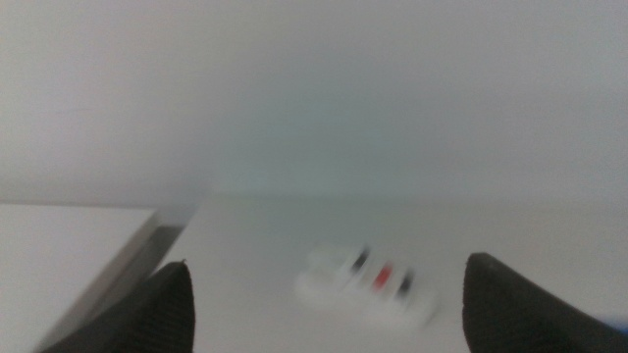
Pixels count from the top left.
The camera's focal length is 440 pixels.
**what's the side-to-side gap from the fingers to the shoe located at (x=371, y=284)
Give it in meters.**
Right 0.052 meters

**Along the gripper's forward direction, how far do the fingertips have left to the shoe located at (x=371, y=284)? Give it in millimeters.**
Approx. 267 millimeters

